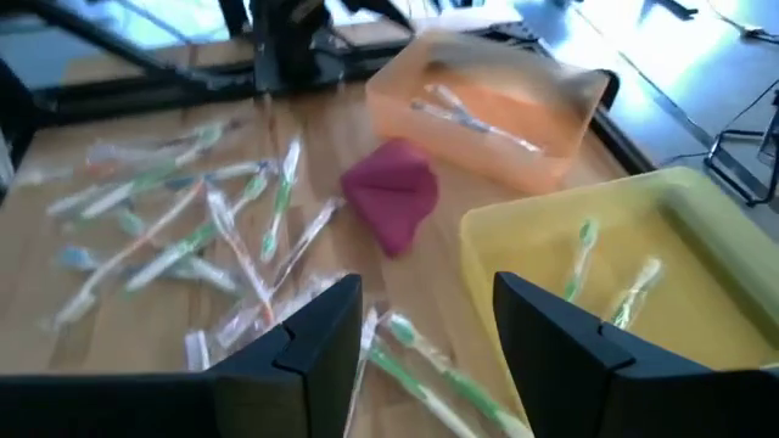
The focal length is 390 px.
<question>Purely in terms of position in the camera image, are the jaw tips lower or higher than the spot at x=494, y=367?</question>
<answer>higher</answer>
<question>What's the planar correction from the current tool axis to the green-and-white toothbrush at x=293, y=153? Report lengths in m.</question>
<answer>left 0.14, then down 0.04</answer>
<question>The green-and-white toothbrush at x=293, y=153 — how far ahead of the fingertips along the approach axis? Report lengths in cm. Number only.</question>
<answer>39</answer>
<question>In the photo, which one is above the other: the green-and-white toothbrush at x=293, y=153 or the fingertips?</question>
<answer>the green-and-white toothbrush at x=293, y=153</answer>
